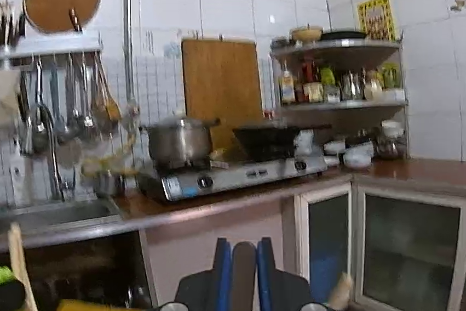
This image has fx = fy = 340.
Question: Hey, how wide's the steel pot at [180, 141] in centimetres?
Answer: Looks like 24 cm.

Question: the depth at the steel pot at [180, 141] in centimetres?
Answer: 121 cm from the camera.

